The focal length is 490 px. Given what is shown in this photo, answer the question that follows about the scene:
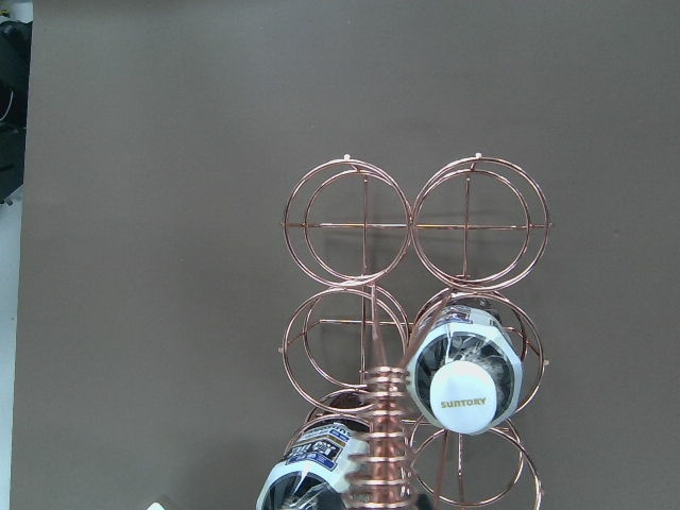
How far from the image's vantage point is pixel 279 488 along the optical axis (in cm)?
26.4

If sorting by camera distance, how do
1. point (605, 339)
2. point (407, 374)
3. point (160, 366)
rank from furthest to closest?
point (160, 366), point (605, 339), point (407, 374)

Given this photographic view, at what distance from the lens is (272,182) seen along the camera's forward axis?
462 millimetres

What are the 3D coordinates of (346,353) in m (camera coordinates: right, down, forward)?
(0.006, 0.088, 0.454)

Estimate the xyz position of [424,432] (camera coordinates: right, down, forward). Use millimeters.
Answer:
(76, 158, 446)

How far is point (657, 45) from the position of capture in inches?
16.85

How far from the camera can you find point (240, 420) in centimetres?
46.4

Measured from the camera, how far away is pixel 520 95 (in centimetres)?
44.0

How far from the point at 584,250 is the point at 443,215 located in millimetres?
126

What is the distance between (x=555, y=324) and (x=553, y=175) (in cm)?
13.1

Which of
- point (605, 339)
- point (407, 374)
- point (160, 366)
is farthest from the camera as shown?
point (160, 366)

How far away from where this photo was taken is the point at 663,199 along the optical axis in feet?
1.400

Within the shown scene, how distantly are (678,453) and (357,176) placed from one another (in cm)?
36.9

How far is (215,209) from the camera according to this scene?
0.467m

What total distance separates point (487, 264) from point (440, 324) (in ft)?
0.616

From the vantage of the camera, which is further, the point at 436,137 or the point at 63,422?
the point at 63,422

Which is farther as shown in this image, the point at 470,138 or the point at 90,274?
the point at 90,274

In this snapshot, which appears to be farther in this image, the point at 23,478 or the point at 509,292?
the point at 23,478

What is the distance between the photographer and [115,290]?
47.6 centimetres

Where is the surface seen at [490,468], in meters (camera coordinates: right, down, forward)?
(0.133, 0.187, 0.440)

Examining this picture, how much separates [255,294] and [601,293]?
309 mm

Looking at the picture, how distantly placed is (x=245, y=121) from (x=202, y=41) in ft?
0.288

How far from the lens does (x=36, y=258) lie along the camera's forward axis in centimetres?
48.4
